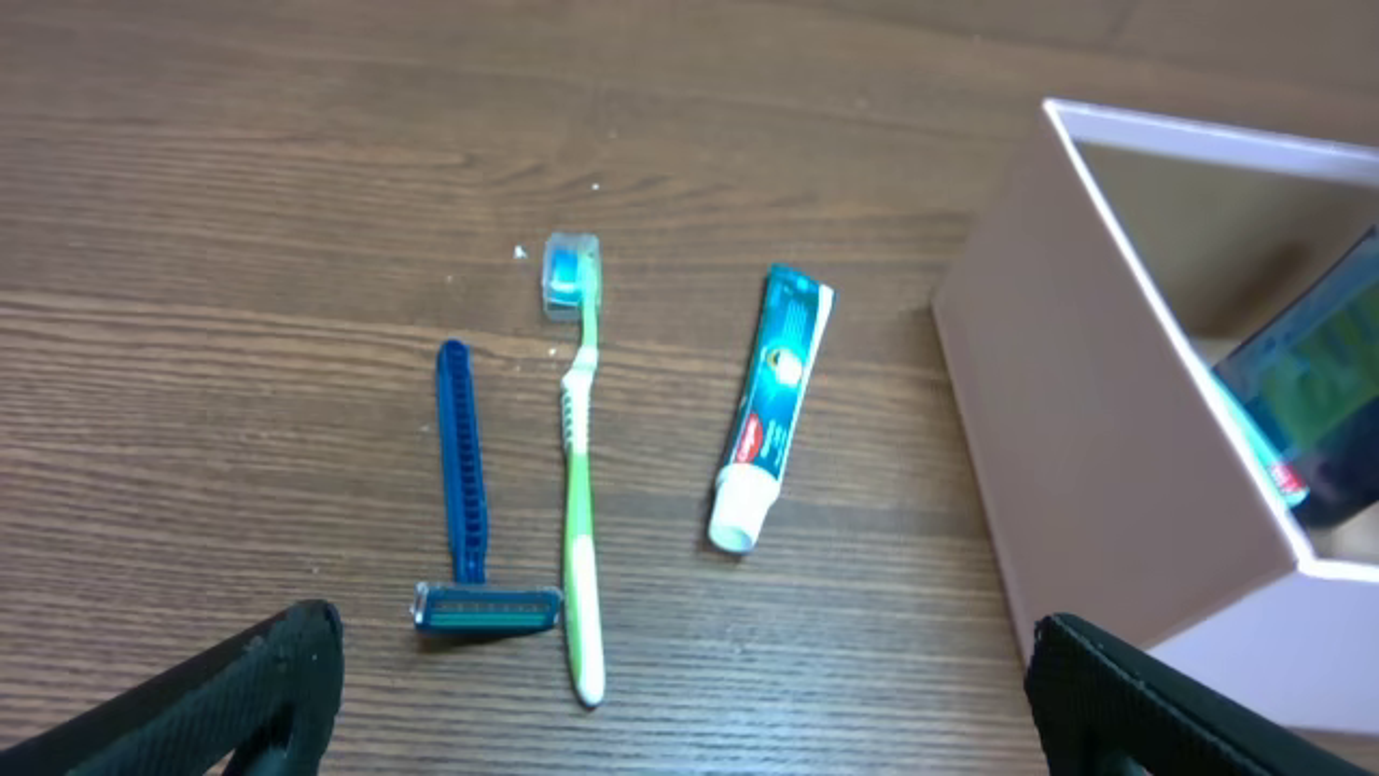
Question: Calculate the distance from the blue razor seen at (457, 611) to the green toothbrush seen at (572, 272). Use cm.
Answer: 14.7 cm.

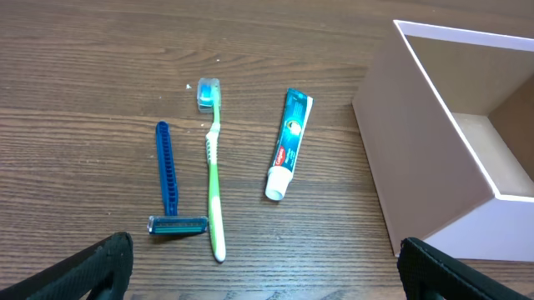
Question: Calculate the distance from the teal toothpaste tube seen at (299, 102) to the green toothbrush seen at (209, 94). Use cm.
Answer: 9.6 cm.

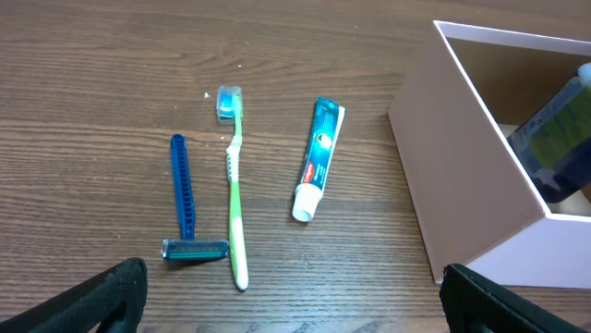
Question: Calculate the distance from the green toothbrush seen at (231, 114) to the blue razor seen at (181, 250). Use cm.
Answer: 13.8 cm.

